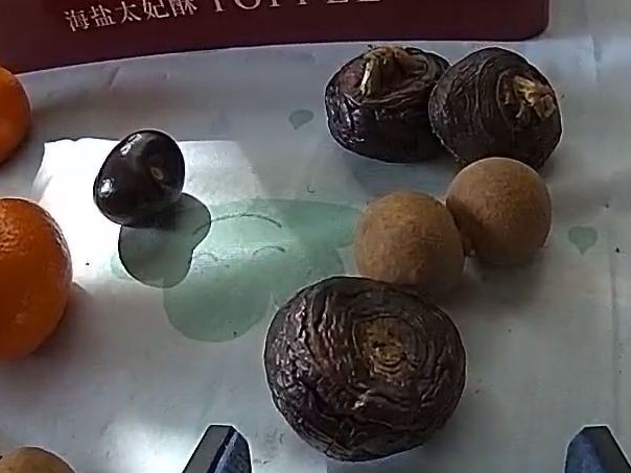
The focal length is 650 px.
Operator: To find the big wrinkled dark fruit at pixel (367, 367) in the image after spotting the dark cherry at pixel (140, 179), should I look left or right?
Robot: right
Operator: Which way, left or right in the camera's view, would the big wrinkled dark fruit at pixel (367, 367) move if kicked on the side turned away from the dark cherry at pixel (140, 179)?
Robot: left
